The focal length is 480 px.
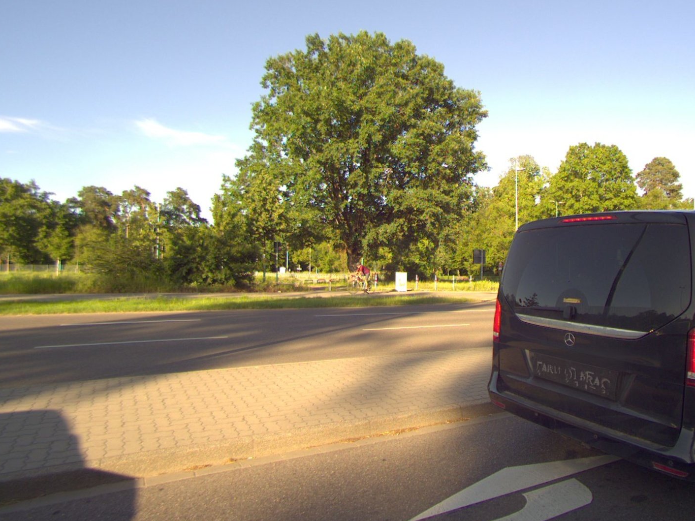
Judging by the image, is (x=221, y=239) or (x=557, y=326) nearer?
(x=557, y=326)

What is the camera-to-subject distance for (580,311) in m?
3.04

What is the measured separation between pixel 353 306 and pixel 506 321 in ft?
42.3

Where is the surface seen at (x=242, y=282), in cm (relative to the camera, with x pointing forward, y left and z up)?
(2558, 530, -107)

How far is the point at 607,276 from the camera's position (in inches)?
115

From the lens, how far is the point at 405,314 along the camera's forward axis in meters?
13.4

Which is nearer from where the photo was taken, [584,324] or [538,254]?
[584,324]

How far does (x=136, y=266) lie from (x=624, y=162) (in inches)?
2698

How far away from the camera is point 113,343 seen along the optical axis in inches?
336

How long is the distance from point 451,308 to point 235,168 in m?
31.8

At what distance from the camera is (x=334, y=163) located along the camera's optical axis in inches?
1654

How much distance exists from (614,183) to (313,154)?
176 ft

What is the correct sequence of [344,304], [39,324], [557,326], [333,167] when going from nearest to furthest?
[557,326]
[39,324]
[344,304]
[333,167]

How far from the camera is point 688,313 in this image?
99.4 inches

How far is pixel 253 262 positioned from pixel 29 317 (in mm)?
13489

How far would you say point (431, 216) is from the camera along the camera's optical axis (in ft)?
132

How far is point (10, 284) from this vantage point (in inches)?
855

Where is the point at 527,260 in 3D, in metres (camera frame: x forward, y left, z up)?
(3.66, -1.41, 0.01)

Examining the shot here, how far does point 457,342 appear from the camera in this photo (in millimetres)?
8587

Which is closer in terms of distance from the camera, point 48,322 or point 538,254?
point 538,254

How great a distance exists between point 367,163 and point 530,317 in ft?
122

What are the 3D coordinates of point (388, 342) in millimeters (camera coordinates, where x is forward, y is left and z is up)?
(8584, -729, -1405)

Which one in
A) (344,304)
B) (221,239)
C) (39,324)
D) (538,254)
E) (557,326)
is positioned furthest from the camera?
(221,239)
